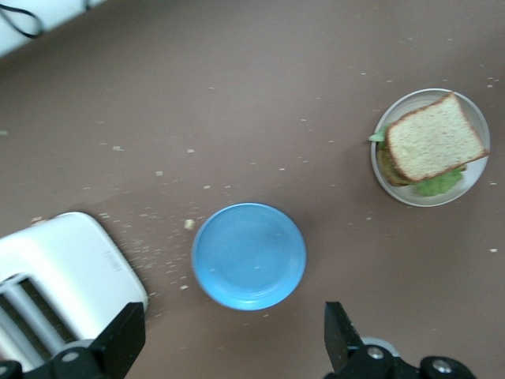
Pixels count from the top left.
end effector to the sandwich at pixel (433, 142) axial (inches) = 12.1
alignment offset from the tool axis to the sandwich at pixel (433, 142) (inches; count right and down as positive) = (11.0, -4.4)
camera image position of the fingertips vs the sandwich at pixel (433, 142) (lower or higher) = lower
